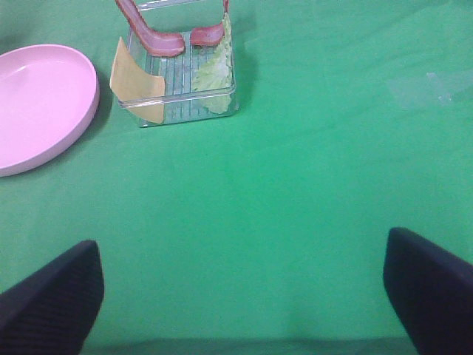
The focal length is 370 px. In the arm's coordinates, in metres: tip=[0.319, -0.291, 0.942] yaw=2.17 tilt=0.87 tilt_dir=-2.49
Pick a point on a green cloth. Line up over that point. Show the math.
Green cloth: pixel (240, 225)
Going straight down, the gripper lands at: (246, 326)
Gap right in the image ≈ -0.005 m
Gap up in the image ≈ 0.089 m
Image right, in the arm's axes = (cos(yaw), sin(yaw)) = (cos(2.17), sin(2.17)) = (-0.564, 0.826)
Image up, in the arm's axes = (-sin(yaw), cos(yaw)) = (-0.826, -0.564)
Move = gap right × image right + gap up × image up = -0.005 × (-0.564, 0.826) + 0.089 × (-0.826, -0.564) = (-0.071, -0.054) m
Target = tip + move = (0.319, -0.291) + (-0.071, -0.054) = (0.248, -0.345) m
Distance to move = √((-0.071)² + (-0.054)²) = 0.089 m
Already lined up (within 0.02 m)? 0.089 ≥ 0.02, so no
